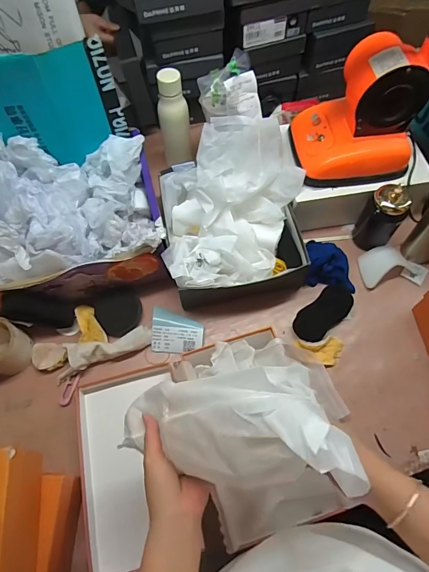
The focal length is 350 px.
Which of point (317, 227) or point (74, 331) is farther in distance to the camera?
point (317, 227)

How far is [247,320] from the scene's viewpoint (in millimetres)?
707

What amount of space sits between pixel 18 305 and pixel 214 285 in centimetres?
36.7

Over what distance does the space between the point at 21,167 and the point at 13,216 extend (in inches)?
5.50

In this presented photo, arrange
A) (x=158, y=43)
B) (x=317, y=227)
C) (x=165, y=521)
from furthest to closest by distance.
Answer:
(x=317, y=227) → (x=158, y=43) → (x=165, y=521)

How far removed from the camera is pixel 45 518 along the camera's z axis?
50.7cm

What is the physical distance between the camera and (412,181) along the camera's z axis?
0.746 m

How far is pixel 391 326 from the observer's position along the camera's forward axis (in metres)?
0.702

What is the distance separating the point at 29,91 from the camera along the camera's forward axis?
2.033 ft

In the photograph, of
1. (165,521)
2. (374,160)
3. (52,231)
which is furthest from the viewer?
(374,160)

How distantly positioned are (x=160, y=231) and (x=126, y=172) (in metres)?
0.172

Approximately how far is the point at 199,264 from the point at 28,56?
1.430ft

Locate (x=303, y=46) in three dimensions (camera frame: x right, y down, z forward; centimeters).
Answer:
(21.1, -56.8, 84.0)

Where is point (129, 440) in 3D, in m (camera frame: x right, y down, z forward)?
(-0.105, 0.190, 0.436)

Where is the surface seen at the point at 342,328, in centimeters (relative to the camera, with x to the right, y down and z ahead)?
(25.3, 8.5, 69.8)

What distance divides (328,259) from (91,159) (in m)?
0.527

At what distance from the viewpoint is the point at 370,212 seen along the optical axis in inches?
28.25

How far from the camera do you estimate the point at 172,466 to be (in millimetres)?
400

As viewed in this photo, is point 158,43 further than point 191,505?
Yes

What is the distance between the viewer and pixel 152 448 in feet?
1.351

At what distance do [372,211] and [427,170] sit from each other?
0.147 m

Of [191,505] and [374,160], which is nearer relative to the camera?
[191,505]

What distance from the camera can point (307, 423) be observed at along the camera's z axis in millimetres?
296
